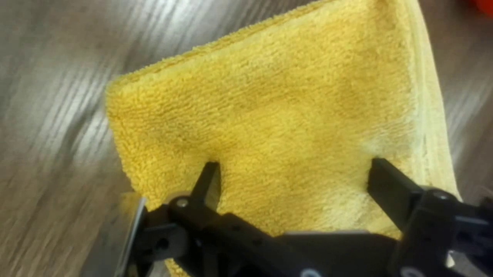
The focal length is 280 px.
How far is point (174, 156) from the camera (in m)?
0.152
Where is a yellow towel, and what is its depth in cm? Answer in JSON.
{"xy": [269, 127], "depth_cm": 15.3}
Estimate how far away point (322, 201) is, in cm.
16.1
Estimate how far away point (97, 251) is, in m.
0.085
